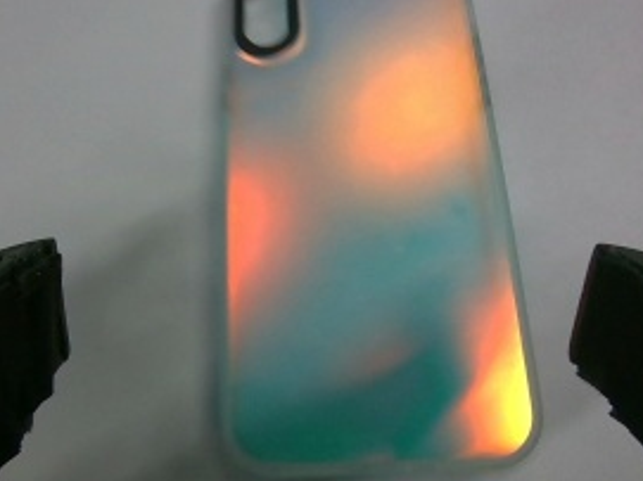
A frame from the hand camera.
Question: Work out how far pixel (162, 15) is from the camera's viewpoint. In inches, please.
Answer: 6.6 in

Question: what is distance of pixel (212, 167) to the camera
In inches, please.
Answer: 6.0 in

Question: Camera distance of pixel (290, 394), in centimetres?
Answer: 13.3 cm

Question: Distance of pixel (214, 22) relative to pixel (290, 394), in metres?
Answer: 0.120 m

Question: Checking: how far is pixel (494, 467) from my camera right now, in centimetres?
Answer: 13.0 cm

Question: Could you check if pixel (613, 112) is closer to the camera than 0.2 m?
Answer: yes

